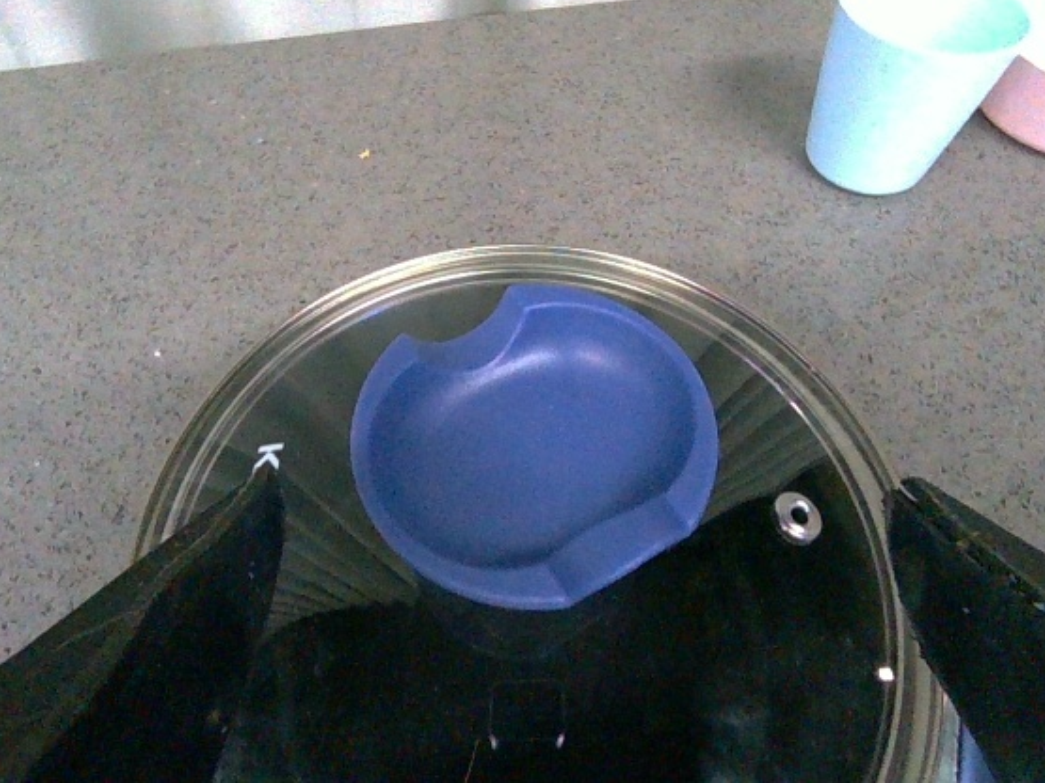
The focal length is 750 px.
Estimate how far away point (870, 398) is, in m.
0.285
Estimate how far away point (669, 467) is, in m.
0.120
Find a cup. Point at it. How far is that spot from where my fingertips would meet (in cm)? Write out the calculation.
Where the fingertips would meet: at (574, 500), depth ≈ 10.2 cm
Cup: at (884, 106), depth ≈ 31.2 cm
Forward = object depth - fingertip depth = 31.2 - 10.2 = 21.0 cm
Right of the fingertips ≈ 14.8 cm
Down from the fingertips ≈ -12.0 cm
Total distance = √(forward² + right² + down²) = √(21.0² + 14.8² + (-12.0)²) = 28.4 cm
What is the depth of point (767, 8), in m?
0.467
